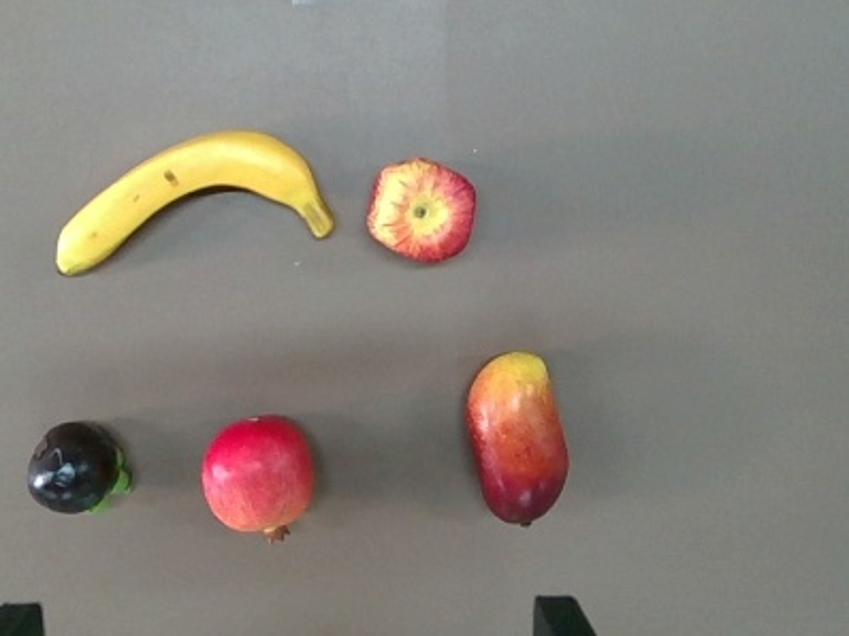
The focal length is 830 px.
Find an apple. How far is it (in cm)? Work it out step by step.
Position in the image: (419, 218)
Edges: (372, 193), (472, 226)
Size in the image = sqrt((472 - 372)^2 + (226 - 193)^2) = 105 px
Real size ≈ 6.6 cm
Depth = focal length * real size / size in the image = 830 * 6.6 / 105 = 52.2 cm
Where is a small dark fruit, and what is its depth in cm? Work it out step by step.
Position in the image: (77, 470)
Edges: (28, 479), (122, 456)
Size in the image = sqrt((122 - 28)^2 + (479 - 456)^2) = 97 px
Real size ≈ 6.4 cm
Depth = focal length * real size / size in the image = 830 * 6.4 / 97 = 54.8 cm
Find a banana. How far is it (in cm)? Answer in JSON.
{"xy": [252, 161], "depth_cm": 53.7}
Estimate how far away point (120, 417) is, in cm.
60.7
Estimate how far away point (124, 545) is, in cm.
62.7
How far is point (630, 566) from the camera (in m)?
0.627
